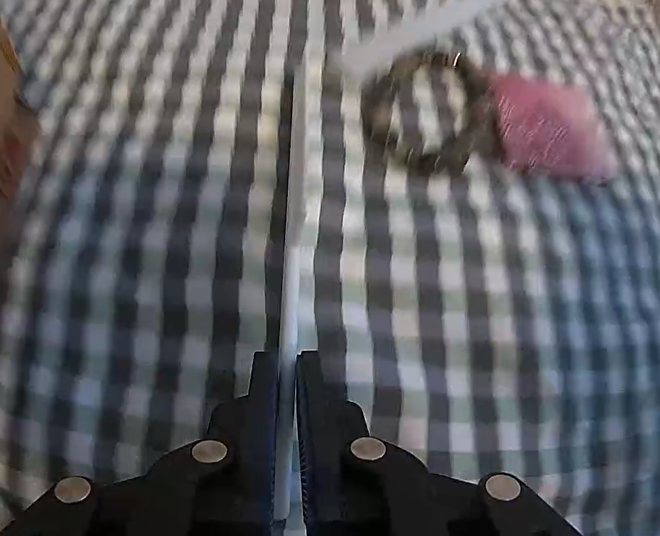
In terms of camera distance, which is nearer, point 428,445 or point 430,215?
point 428,445

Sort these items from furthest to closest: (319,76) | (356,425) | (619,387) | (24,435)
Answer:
(319,76)
(619,387)
(24,435)
(356,425)

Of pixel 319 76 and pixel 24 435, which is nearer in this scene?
pixel 24 435

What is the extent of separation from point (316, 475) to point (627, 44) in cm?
36.4

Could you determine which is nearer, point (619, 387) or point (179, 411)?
point (179, 411)

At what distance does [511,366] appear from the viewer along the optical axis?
0.494 ft

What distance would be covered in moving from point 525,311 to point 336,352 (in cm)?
7.7

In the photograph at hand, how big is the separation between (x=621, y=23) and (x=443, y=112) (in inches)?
9.29

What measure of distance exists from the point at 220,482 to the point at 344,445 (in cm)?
2.5

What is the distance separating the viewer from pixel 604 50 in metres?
0.244

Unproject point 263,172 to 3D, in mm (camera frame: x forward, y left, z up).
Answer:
(169, 26, 38)

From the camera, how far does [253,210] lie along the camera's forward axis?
0.161m

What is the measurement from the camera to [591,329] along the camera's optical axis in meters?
0.161

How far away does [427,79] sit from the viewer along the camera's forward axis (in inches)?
8.11

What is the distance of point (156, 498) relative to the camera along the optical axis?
6.1 centimetres

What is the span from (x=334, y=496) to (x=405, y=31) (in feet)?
0.751

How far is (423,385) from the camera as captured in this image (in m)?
0.145

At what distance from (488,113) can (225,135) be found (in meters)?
0.127

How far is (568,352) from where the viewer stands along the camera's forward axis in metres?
0.156

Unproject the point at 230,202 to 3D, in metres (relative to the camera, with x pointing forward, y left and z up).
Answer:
(0.161, 0.037, 0.025)

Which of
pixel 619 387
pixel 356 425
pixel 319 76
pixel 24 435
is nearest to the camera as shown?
pixel 356 425

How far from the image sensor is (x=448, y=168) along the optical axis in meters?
0.184

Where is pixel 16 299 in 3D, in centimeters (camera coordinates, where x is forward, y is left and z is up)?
(13.7, 11.8, -1.3)
